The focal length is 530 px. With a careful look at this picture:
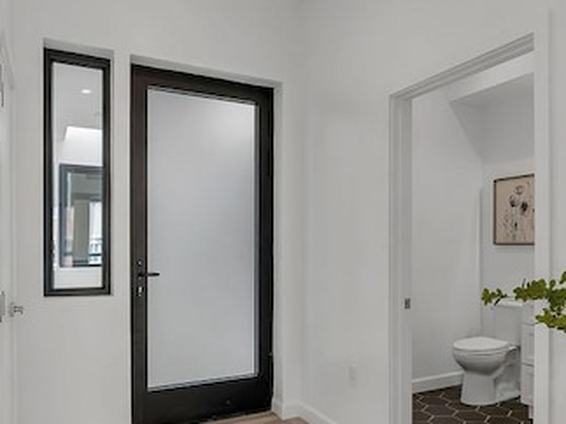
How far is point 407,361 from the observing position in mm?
2773

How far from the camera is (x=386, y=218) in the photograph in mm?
2819

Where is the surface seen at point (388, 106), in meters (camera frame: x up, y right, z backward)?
(0.56, 0.57, -2.84)

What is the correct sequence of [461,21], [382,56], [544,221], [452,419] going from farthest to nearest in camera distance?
1. [452,419]
2. [382,56]
3. [461,21]
4. [544,221]

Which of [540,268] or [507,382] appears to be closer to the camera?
[540,268]

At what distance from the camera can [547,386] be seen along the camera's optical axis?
5.93 ft

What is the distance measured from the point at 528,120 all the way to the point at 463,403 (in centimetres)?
236

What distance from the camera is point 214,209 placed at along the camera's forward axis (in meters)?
3.70

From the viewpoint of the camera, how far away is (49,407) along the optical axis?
3.01m

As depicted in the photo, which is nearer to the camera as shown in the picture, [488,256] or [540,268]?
[540,268]

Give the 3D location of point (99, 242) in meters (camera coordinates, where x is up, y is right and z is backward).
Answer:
(-0.19, -1.07, -3.26)

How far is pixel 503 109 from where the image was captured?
4.48 metres

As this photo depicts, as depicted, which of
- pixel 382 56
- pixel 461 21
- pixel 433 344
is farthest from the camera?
pixel 433 344

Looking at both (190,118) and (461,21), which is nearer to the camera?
(461,21)

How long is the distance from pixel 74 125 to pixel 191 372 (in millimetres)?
1704

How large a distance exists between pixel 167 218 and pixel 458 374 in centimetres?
274

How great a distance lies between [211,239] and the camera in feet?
12.1

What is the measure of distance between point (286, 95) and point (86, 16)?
1.28 metres

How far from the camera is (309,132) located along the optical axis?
12.2 ft

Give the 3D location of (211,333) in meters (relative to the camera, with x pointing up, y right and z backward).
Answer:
(-0.84, -0.48, -3.64)

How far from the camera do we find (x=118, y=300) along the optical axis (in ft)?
10.5

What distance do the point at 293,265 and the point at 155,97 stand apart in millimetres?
1425

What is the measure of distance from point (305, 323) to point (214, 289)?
26.3 inches
